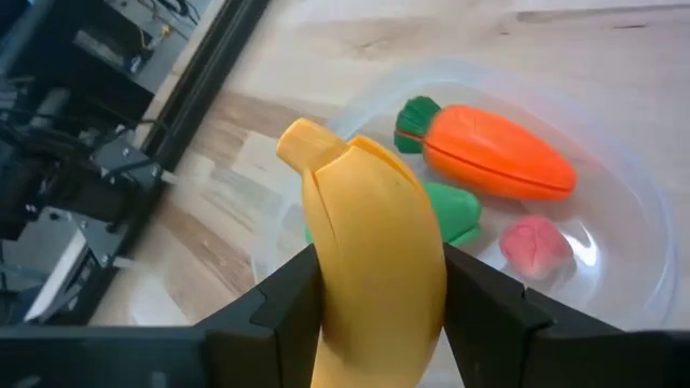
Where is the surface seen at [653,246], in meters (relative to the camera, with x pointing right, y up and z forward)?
(0.130, -0.021, 0.147)

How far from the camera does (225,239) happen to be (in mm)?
312

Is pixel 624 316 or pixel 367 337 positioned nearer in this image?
pixel 367 337

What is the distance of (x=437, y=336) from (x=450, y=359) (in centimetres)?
10.2

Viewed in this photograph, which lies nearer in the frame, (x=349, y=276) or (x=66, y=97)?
(x=349, y=276)

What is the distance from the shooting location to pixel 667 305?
13.9 cm

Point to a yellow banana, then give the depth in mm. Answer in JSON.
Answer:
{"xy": [372, 243], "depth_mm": 76}

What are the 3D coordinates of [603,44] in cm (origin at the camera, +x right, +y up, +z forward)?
(14.0, 8.3, 19.0)

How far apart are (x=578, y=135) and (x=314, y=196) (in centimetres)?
16.5

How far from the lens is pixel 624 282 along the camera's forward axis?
14.8 centimetres

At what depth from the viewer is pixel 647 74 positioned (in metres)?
0.172

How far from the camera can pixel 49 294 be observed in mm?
483

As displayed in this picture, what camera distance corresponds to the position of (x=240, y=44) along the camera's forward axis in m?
0.430

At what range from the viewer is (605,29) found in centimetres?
19.2

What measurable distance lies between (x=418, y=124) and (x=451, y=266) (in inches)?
4.59

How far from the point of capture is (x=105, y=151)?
1.503 ft

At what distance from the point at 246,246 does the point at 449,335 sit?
0.229 metres

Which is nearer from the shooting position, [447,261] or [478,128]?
[447,261]
